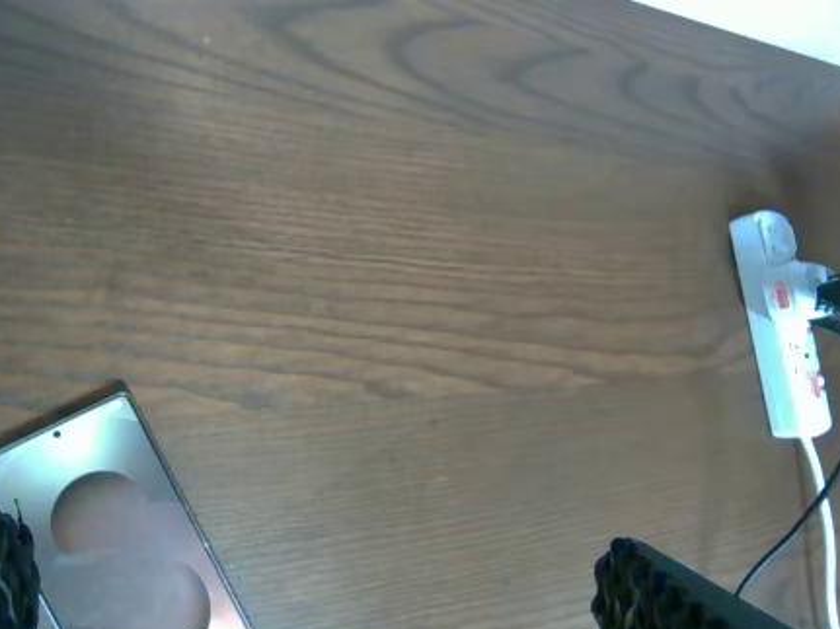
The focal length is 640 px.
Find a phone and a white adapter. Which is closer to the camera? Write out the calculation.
Phone: at (139, 602), depth ≈ 30.8 cm
White adapter: at (780, 281), depth ≈ 54.4 cm
Compare the depths: 30.8 < 54.4
Closer to the camera: phone
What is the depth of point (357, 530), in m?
0.374
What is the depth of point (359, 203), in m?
0.414
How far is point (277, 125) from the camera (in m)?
0.397
